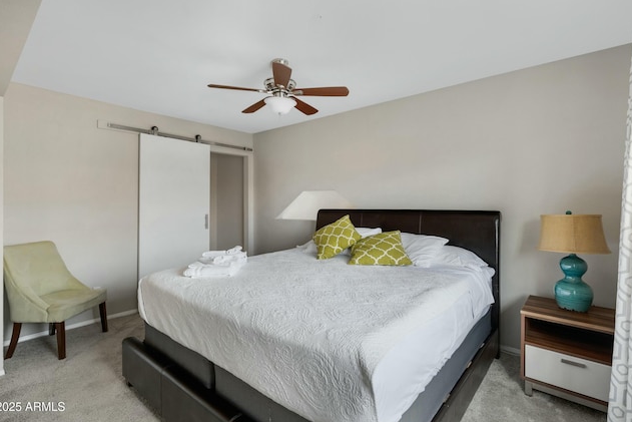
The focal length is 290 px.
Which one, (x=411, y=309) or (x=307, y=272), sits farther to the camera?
(x=307, y=272)

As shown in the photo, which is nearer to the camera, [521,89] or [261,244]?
[521,89]

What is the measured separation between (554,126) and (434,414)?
240 cm

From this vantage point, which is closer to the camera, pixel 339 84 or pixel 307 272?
pixel 307 272

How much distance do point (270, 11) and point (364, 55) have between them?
86cm

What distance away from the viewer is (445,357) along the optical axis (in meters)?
1.51

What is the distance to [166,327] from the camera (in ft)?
6.14

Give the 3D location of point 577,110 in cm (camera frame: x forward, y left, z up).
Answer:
(235, -207, 79)

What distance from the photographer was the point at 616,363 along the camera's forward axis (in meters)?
1.50

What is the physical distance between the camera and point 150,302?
2038 millimetres

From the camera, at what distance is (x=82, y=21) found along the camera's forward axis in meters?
1.92

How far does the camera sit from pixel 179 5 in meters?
1.76

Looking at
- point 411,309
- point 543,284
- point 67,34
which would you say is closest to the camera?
point 411,309

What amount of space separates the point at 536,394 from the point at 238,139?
4.63 m

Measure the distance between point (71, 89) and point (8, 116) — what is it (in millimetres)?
594

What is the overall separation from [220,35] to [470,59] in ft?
6.45

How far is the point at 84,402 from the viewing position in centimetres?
195

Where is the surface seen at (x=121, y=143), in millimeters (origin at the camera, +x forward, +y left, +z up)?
(3541, 2345, 809)

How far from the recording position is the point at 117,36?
6.84ft

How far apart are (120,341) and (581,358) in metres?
3.72

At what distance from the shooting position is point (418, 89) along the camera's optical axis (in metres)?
3.06

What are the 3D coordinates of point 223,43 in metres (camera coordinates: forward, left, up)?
(2.16, 0.68, 1.23)

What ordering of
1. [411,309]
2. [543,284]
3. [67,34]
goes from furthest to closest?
1. [543,284]
2. [67,34]
3. [411,309]
